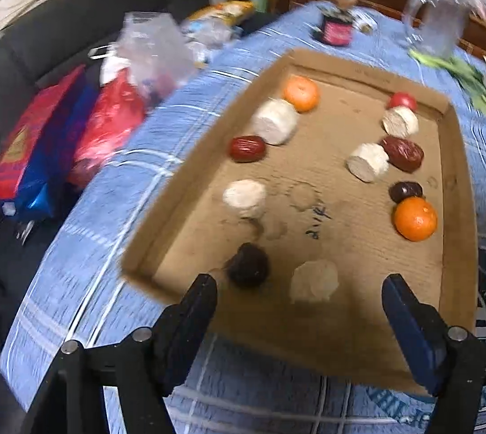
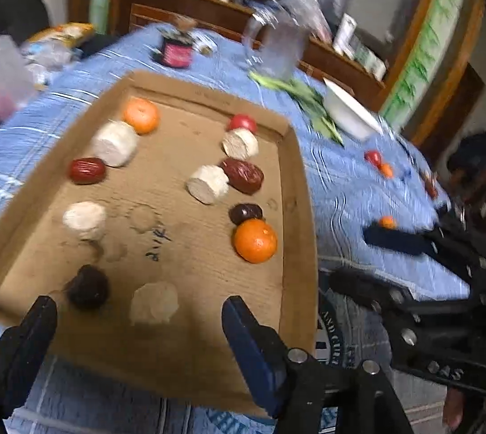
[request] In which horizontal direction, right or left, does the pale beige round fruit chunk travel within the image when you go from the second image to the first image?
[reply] right
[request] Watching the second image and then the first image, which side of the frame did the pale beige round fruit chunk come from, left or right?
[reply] left
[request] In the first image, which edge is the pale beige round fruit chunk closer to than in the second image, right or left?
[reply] right
